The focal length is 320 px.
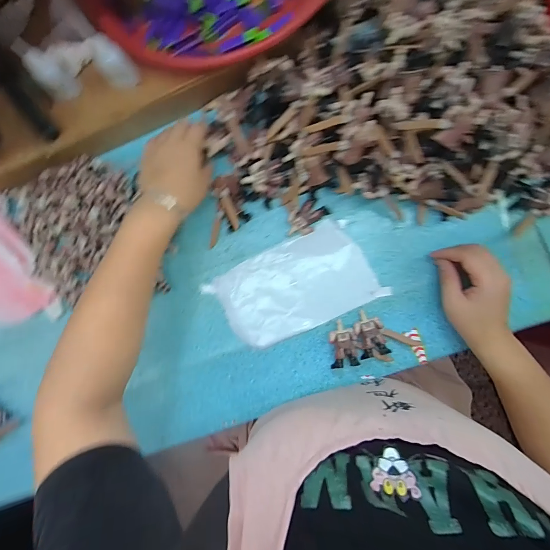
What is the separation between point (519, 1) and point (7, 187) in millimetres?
633

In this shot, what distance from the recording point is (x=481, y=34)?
347 millimetres

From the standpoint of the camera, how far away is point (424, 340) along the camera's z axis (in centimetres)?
43.0

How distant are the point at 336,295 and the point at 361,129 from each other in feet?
0.656

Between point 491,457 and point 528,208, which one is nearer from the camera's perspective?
point 491,457

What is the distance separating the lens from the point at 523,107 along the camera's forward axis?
14.74 inches

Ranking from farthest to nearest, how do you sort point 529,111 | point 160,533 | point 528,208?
1. point 528,208
2. point 529,111
3. point 160,533

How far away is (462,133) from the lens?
0.358 metres

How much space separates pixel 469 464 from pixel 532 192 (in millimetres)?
328

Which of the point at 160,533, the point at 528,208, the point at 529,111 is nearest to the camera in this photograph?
the point at 160,533

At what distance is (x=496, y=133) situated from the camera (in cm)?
35.2

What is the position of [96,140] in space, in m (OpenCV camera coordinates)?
(-0.239, -0.178, 0.412)

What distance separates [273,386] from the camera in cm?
43.6

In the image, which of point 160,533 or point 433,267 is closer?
point 160,533

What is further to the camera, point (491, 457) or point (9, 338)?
point (9, 338)

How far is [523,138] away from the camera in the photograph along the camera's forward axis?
0.352 m

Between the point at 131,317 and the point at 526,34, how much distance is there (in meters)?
0.507

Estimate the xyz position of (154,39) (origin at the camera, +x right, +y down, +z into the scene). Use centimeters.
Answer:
(-14.5, -28.2, 37.7)

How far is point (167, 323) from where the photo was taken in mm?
440

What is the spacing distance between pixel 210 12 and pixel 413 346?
471 millimetres

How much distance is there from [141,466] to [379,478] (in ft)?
0.640

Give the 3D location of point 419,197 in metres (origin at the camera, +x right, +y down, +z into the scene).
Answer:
(0.168, -0.091, 0.395)

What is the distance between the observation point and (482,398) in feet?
1.873
